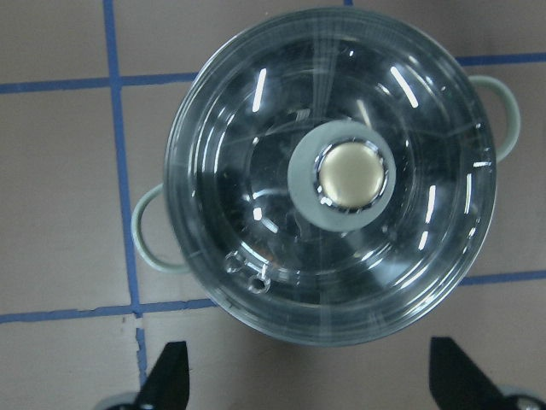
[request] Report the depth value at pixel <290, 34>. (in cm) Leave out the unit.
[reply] 29.0
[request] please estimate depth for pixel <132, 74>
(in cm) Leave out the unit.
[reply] 40.3
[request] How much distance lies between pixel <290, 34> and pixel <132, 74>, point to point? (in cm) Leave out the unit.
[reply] 19.4
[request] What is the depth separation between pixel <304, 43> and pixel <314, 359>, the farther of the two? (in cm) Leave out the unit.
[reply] 14.1
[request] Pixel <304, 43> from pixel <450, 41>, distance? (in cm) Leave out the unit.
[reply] 20.3
